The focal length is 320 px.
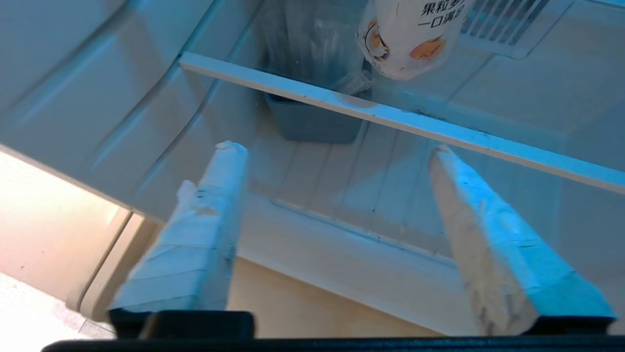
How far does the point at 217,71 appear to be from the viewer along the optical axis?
16.7 cm

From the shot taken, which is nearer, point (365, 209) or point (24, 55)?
point (24, 55)

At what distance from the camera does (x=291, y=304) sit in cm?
30.9

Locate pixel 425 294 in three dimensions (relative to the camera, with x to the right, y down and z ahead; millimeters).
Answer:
(92, 97, 260)

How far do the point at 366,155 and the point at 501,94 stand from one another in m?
0.133

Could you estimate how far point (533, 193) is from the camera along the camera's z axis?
0.928 feet

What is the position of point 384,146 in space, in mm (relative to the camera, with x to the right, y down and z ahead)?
(68, -29, 307)

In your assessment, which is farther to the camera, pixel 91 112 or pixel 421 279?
pixel 421 279

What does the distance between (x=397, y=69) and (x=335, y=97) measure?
3.2 centimetres

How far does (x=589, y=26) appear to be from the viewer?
0.668ft

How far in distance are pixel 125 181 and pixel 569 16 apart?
293 mm

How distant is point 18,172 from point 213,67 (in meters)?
0.375

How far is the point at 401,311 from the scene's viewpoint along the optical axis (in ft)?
0.846

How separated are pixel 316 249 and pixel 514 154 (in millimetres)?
178

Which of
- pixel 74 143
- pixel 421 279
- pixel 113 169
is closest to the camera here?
pixel 74 143

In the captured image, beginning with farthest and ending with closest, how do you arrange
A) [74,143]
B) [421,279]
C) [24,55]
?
[421,279]
[74,143]
[24,55]

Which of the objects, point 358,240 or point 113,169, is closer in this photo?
point 113,169

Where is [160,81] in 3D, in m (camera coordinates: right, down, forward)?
(-0.083, -0.051, 0.170)

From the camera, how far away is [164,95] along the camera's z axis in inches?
6.95

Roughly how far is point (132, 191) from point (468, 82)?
28.3cm

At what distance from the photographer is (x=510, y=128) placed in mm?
307

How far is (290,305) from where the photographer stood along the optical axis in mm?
309

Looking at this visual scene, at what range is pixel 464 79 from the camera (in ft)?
0.936
